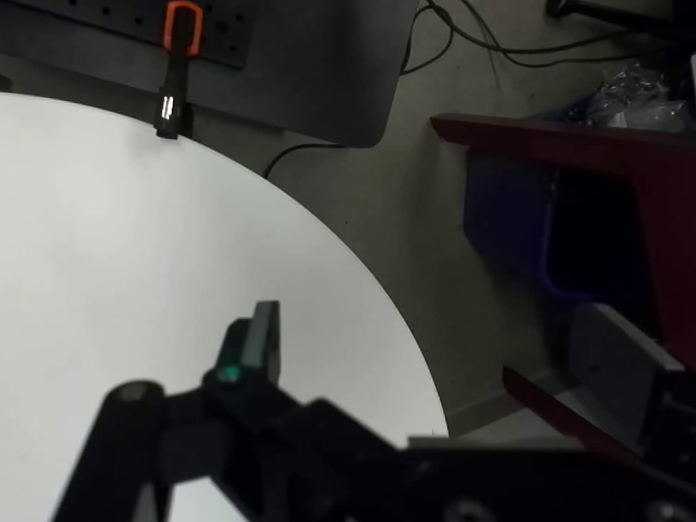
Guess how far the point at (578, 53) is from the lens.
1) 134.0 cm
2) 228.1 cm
1) 134.0 cm
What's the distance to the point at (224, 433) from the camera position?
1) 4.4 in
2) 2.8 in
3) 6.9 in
1) 4.4 in
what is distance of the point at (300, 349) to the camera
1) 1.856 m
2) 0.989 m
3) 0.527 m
3) 0.527 m
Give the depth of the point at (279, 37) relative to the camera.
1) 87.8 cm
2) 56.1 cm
2) 56.1 cm
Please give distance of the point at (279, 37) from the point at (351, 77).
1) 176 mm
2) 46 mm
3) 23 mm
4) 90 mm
4) 90 mm
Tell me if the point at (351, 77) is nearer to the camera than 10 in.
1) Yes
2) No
2) No
